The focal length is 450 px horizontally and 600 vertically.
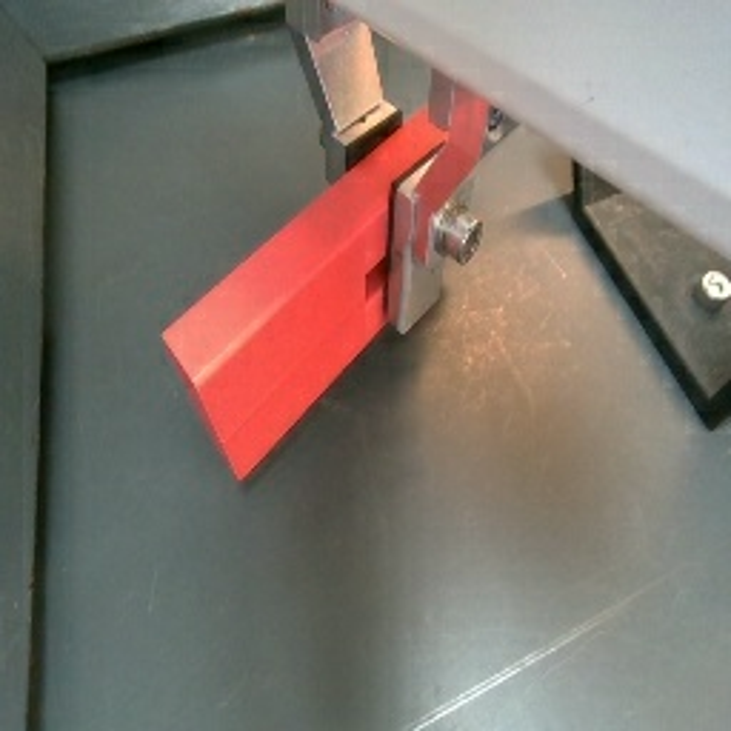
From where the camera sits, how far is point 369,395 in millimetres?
153

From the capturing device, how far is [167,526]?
0.134 metres

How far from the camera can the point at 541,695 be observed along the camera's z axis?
117mm

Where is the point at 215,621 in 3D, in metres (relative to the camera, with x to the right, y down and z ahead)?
(-0.039, 0.053, 0.124)

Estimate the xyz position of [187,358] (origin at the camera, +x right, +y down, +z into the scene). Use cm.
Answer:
(-4.0, -0.2, 10.5)

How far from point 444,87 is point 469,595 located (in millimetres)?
100

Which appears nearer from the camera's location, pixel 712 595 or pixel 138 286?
pixel 712 595

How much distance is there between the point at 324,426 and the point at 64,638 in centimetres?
8.5

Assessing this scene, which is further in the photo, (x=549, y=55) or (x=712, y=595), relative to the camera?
(x=712, y=595)

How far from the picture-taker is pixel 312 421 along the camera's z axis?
0.487 ft

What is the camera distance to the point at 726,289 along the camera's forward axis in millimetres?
155

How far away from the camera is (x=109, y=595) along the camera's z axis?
0.414 ft

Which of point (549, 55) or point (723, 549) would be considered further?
point (723, 549)

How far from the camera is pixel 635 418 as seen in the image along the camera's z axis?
0.490 ft

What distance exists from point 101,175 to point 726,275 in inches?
10.02

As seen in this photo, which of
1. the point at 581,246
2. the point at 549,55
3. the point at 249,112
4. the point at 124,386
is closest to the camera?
the point at 549,55

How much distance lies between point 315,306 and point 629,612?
0.110m

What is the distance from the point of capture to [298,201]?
0.189 m

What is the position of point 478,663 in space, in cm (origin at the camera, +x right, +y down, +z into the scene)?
(3.3, 6.0, 12.0)

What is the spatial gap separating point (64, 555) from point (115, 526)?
0.049ft

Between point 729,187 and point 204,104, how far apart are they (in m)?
0.215

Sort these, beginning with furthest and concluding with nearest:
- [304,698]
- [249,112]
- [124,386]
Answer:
1. [249,112]
2. [124,386]
3. [304,698]

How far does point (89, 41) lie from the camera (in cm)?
21.7
